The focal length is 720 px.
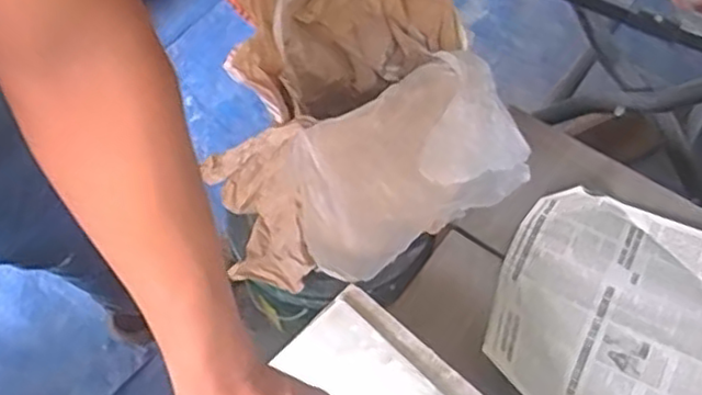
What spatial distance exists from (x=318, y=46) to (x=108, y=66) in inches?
20.63

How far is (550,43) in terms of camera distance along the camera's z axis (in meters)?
1.63

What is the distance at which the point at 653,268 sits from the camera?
32.49 inches

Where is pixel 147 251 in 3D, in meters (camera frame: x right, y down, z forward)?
(-0.120, 0.032, 0.428)

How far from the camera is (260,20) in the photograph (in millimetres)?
779

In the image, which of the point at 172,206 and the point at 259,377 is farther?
the point at 259,377

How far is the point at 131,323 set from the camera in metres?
1.23

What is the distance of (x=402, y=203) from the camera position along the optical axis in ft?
2.43

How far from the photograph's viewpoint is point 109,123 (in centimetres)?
37.9

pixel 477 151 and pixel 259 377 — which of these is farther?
pixel 477 151

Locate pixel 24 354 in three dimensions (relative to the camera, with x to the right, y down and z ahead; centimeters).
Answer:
(-57.8, 27.9, 128.3)

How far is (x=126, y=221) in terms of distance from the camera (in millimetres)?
418

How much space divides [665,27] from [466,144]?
0.34 m

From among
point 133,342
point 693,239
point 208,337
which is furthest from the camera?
point 133,342

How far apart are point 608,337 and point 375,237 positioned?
27.5 centimetres

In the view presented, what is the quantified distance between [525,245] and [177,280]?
0.51 meters

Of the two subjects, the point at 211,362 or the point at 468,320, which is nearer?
the point at 211,362

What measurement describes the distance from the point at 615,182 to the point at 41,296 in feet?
3.35

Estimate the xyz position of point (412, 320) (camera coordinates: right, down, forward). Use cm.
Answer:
(6.6, 13.2, 77.4)

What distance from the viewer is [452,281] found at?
81.8cm

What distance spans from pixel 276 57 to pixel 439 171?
21.7 centimetres

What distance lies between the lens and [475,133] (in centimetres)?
77.0

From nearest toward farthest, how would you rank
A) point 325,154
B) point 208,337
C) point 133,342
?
point 208,337 < point 325,154 < point 133,342
